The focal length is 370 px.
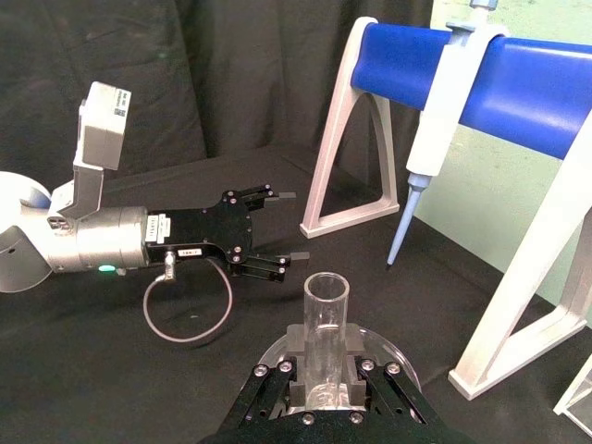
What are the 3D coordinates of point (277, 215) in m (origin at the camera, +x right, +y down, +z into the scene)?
(-0.028, -0.011, 0.578)

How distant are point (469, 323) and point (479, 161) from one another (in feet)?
1.634

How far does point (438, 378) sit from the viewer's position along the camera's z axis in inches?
13.24

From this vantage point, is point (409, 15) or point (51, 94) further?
point (409, 15)

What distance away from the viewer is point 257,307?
41.3 centimetres

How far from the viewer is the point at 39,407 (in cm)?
32.1

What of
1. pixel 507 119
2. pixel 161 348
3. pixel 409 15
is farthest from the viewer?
pixel 409 15

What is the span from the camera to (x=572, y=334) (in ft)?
1.197

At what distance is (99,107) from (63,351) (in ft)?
0.906

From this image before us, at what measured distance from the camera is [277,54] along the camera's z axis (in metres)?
0.719

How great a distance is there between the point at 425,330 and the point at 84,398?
0.335 meters

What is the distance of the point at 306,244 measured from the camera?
0.514 meters

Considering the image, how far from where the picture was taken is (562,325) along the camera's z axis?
364 millimetres

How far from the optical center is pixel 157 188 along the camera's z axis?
2.194 ft

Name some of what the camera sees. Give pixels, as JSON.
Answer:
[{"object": "test tube", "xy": [326, 319]}]

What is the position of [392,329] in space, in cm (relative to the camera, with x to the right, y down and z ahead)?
(10.3, 11.4, 38.5)

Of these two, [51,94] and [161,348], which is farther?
[51,94]

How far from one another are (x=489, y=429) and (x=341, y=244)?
275 millimetres
